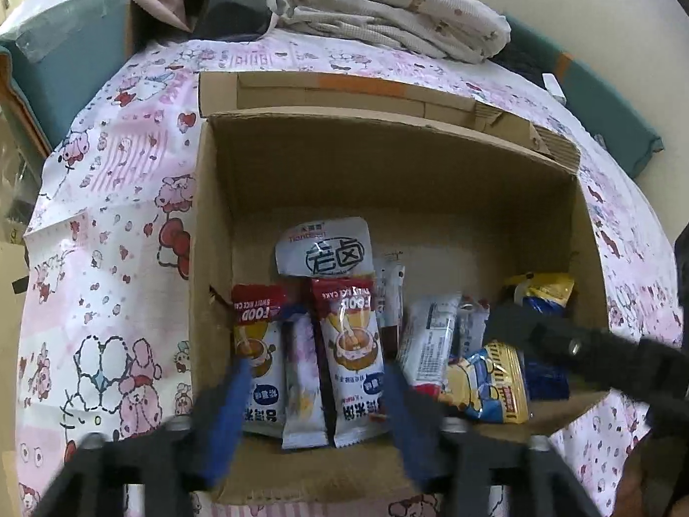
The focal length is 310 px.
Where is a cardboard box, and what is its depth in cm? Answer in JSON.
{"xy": [475, 209], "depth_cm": 24.7}
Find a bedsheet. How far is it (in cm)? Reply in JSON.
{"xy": [103, 344], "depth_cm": 20.3}
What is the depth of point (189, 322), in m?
0.112
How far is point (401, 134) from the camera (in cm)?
15.4
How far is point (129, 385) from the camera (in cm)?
19.4
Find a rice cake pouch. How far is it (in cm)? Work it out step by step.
Pixel: (347, 319)
Opposite edges: (327, 362), (382, 354)
Size in pixels = √((382 - 327)² + (362 - 354)²) = 56 px
Actual size ≈ 3.5 cm
Depth = focal length · actual size / size in pixels = 310 · 3.5 / 56 = 19.4 cm
